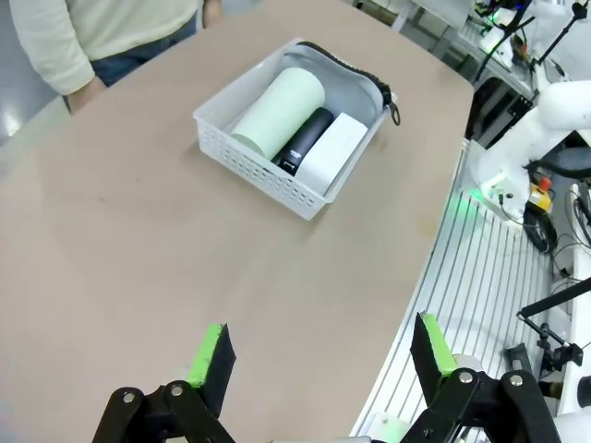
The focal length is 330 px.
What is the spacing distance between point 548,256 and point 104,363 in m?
1.108

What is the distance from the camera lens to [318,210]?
439 millimetres

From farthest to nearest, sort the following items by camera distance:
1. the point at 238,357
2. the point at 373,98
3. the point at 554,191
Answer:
the point at 554,191, the point at 373,98, the point at 238,357

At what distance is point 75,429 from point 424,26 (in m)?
3.297

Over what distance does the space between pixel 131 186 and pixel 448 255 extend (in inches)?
25.55

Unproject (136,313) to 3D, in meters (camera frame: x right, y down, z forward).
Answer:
(-0.193, 0.088, 0.350)

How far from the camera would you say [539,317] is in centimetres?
68.3

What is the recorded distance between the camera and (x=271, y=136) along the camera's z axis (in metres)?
0.433

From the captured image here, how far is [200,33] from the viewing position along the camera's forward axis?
1.922 ft

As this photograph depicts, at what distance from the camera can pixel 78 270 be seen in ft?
1.133

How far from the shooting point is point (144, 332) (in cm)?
34.4

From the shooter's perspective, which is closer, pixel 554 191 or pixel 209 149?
pixel 209 149

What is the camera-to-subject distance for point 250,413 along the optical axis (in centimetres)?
34.2

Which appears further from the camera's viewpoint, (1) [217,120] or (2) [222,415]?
(1) [217,120]

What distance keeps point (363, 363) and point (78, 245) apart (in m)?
0.396

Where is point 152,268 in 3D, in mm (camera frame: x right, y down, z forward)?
(-182, 37, 378)

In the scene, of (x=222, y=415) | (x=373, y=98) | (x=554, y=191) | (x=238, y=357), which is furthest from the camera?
(x=554, y=191)

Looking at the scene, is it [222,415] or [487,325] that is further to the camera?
[487,325]

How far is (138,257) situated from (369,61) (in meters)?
0.655

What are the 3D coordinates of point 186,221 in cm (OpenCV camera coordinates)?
(-15.0, -2.1, 41.5)

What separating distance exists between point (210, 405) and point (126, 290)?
12.30 inches

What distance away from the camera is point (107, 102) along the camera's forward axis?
45.4cm

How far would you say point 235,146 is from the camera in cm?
40.4
